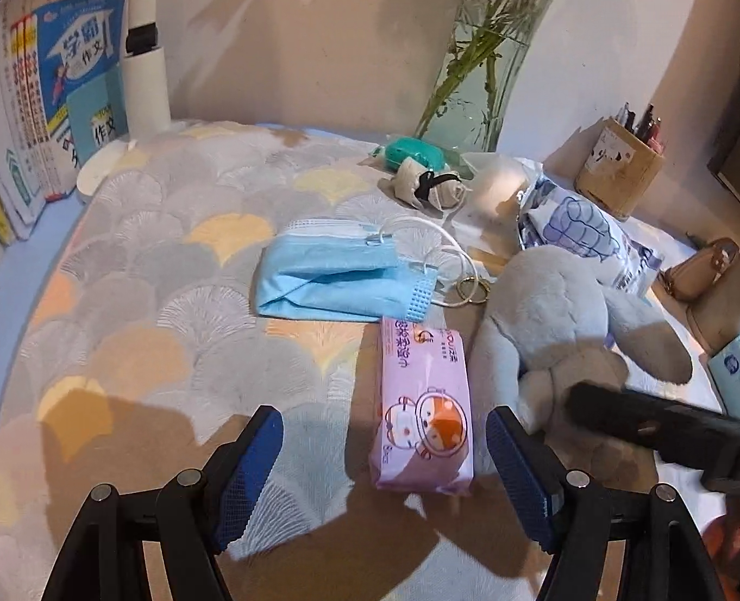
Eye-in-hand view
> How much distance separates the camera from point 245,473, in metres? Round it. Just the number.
0.08
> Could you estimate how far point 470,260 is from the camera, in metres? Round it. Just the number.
0.22
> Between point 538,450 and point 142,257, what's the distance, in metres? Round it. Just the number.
0.23
